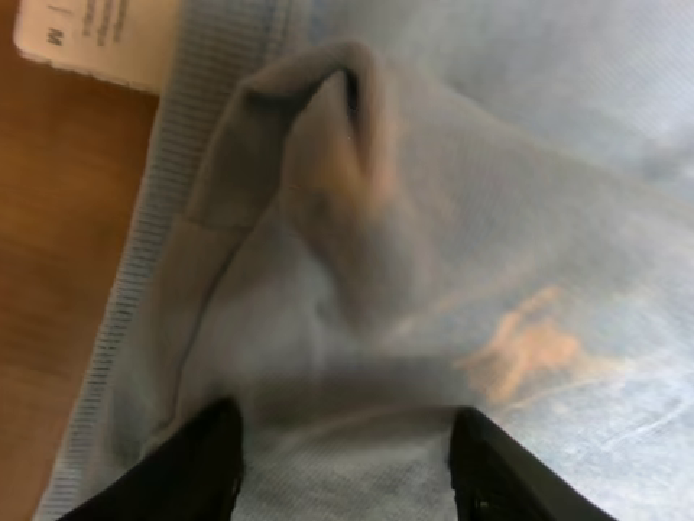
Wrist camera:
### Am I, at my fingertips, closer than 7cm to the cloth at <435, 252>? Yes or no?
yes

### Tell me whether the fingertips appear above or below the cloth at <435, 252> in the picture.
below

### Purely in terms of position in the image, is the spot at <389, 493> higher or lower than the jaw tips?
lower

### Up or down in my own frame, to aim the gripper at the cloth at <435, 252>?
up

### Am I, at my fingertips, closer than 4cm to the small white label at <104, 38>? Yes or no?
no

